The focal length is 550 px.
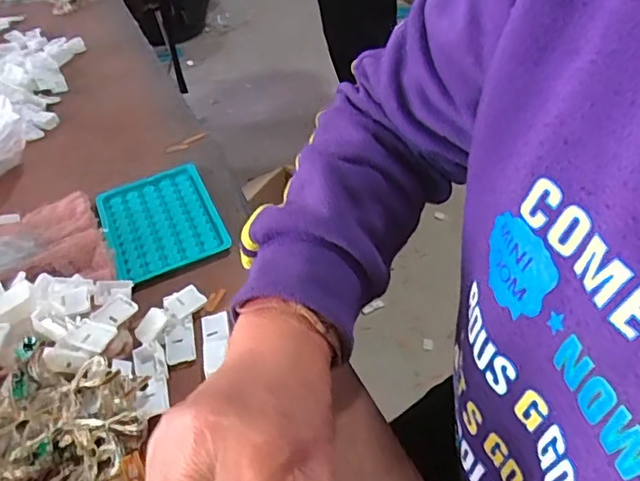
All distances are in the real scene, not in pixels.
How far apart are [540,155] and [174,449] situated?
0.183 m

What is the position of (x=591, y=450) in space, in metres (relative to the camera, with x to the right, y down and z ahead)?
(0.106, 0.082, 0.217)

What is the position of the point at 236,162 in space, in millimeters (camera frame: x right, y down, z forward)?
(-256, -239, 1706)

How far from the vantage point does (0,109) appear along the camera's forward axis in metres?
0.538

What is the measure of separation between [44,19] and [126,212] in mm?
545

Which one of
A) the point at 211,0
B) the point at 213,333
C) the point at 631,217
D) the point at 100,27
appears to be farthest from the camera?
the point at 211,0

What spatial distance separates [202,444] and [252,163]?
1.542m

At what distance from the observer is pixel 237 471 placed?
0.198 meters

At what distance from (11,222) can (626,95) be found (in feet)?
1.617

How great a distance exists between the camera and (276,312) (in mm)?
275

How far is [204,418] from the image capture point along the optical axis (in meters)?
0.208

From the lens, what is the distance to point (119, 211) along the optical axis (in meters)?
0.505

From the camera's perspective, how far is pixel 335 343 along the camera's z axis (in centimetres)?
28.3

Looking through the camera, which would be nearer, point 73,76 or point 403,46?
point 403,46

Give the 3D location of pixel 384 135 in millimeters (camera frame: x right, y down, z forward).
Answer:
(40, -64, 342)

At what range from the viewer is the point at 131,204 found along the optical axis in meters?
0.509

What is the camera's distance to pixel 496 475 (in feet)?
0.926

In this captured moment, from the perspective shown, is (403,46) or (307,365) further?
(403,46)

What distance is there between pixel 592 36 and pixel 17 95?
64.3cm

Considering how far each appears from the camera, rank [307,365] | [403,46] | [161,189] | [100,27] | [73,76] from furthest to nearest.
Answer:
[100,27] > [73,76] > [161,189] > [403,46] > [307,365]

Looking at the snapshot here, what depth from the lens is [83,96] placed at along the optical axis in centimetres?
68.9

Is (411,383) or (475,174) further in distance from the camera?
(411,383)

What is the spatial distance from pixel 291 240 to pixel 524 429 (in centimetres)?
14.8
